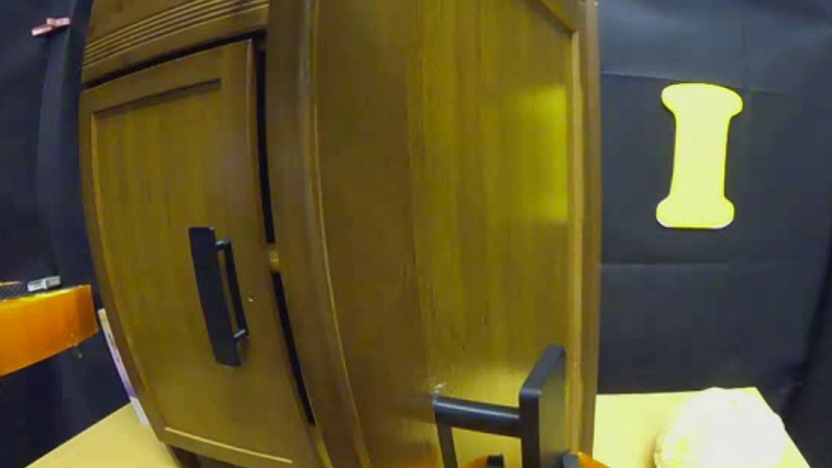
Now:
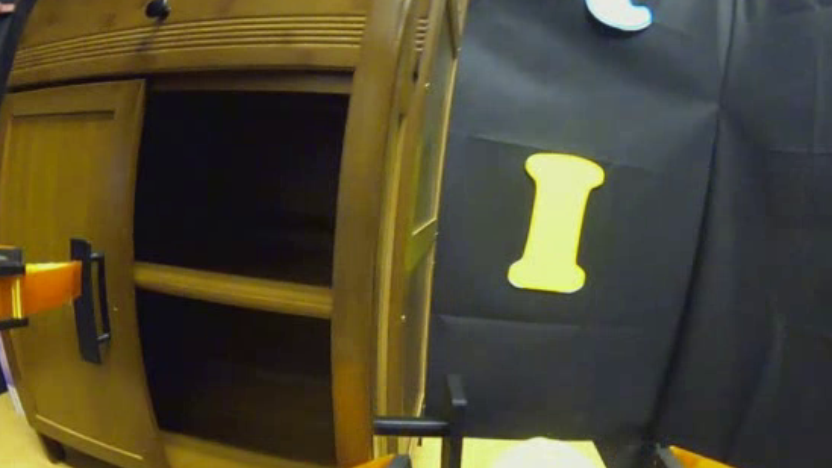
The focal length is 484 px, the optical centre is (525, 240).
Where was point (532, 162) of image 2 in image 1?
[668, 94]
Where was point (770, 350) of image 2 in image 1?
out of view
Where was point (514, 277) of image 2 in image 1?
[663, 217]
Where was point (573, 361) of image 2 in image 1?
[730, 301]
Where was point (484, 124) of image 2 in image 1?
[611, 59]
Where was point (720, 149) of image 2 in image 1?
out of view
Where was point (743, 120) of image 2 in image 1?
out of view
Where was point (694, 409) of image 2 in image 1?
out of view
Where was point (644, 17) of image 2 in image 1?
out of view
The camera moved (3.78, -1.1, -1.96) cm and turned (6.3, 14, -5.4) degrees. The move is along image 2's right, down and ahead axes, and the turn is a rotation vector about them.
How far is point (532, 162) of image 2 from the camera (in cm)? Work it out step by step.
Match in image 1: (668, 94)
Lens distortion: too large to triangulate
Estimated depth: about 56.1 cm
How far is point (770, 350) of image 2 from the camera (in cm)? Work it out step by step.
Match in image 1: out of view, so can't triangulate
Estimated depth: about 50.8 cm
